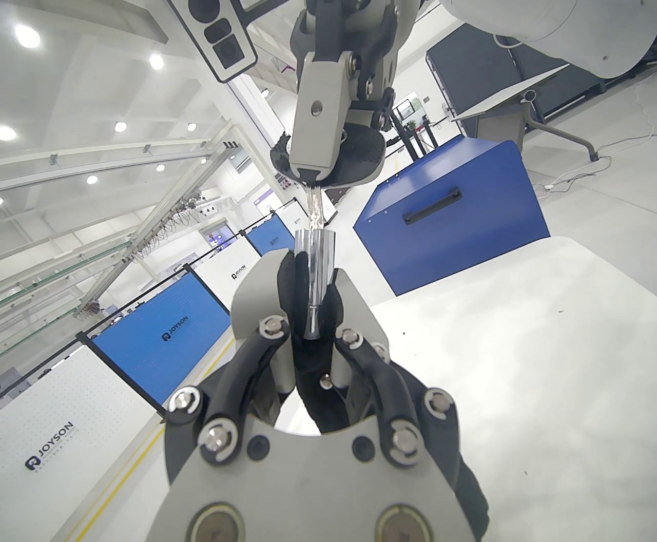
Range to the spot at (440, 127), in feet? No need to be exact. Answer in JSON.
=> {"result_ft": 15}
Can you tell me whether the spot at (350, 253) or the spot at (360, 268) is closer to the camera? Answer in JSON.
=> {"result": "spot at (360, 268)"}
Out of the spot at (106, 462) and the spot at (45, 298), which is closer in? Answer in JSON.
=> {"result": "spot at (106, 462)"}
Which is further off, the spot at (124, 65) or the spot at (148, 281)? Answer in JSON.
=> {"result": "spot at (148, 281)"}
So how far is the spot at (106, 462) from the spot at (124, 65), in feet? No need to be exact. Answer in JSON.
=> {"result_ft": 16}
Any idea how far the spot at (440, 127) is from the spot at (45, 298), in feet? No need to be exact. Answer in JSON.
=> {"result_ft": 27}
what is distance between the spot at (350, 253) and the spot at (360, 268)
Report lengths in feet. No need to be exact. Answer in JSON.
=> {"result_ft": 2}
